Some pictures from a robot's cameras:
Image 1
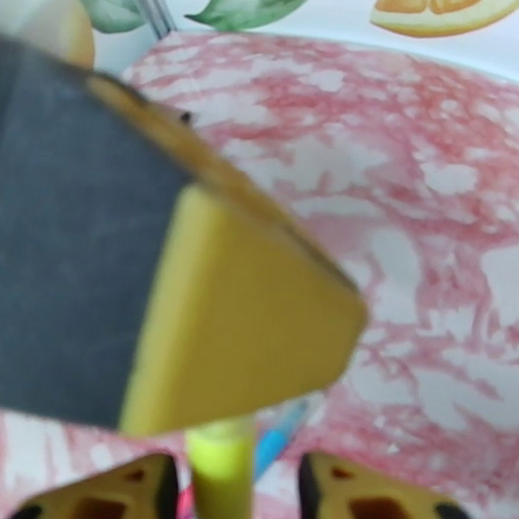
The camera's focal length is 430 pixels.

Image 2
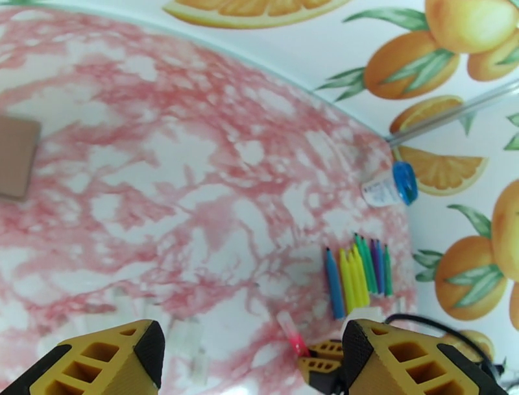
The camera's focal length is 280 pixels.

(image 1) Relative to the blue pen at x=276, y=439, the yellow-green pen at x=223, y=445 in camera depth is closer.
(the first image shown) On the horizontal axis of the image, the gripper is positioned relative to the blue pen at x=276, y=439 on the left.
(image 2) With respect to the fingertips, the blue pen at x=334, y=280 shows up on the right side of the frame.
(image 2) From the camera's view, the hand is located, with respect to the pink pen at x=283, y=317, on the left.
